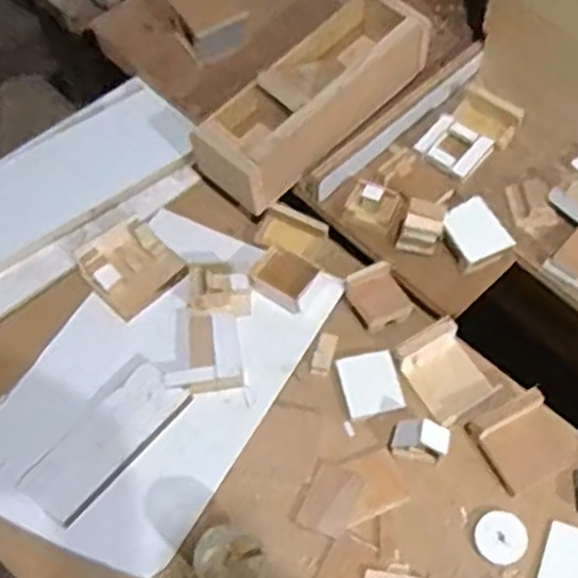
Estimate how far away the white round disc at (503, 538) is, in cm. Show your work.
Edge pixels: (499, 510), (499, 567)
Physical size ≈ 6.1 cm
Size in pixels = 567 - 510 = 57 px
Focal length ≈ 740 px
Distance = focal length × physical size / size in pixels = 740 × 6.1 / 57 = 79.2 cm
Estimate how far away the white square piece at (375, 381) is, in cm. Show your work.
Edge pixels: (361, 353), (378, 416)
Physical size ≈ 7.4 cm
Size in pixels = √((378 - 361)² + (416 - 353)²) = 65 px
Distance = focal length × physical size / size in pixels = 740 × 7.4 / 65 = 84.2 cm
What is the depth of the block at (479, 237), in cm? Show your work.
Edge pixels: (454, 205), (494, 259)
Physical size ≈ 8.1 cm
Size in pixels = √((494 - 454)² + (259 - 205)²) = 67 px
Distance = focal length × physical size / size in pixels = 740 × 8.1 / 67 = 89.5 cm
